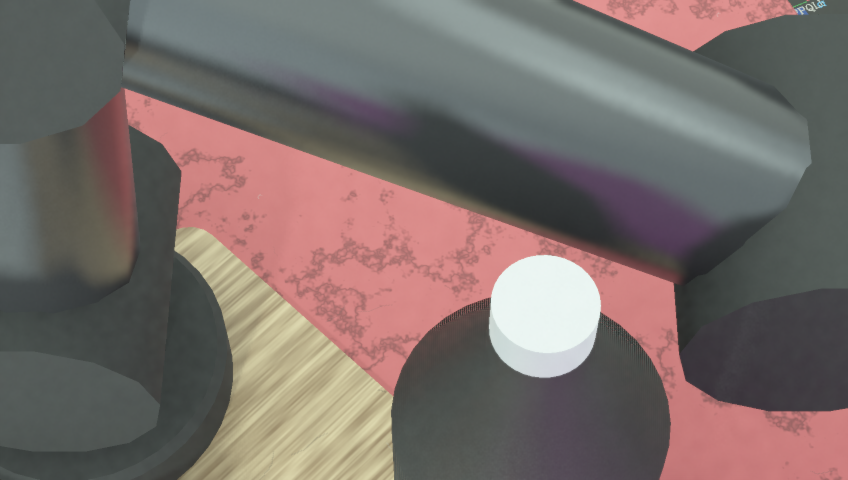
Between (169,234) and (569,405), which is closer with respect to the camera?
(569,405)

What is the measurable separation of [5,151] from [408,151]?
13.1 cm

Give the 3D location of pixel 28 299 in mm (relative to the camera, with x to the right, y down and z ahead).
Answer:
(-149, 22, 620)

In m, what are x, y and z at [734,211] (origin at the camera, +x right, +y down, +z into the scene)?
(0.103, -0.009, 0.548)

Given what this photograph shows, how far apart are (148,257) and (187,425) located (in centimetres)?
9.7

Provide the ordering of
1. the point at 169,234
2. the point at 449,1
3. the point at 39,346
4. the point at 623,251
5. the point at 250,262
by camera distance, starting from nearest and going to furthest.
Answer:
the point at 449,1 → the point at 623,251 → the point at 39,346 → the point at 169,234 → the point at 250,262

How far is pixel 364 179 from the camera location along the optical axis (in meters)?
0.835

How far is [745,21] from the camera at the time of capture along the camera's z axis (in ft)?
2.895

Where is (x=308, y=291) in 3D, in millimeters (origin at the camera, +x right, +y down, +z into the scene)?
(-56, 25, 804)

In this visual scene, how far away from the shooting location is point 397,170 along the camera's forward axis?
0.523m

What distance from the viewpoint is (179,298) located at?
0.762 m

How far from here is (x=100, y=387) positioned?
2.130 feet

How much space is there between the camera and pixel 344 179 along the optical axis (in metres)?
0.835

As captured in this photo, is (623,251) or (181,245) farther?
(181,245)

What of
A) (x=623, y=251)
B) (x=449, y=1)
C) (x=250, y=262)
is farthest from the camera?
(x=250, y=262)

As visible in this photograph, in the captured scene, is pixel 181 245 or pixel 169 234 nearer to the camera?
pixel 169 234

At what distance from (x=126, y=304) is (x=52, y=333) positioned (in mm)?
36

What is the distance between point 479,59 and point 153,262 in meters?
0.222

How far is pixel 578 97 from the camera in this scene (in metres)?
0.519

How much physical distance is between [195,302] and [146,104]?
0.474 ft

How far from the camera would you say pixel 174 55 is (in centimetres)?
47.8

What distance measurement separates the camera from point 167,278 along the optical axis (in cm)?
68.7

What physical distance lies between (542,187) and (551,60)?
0.041 m
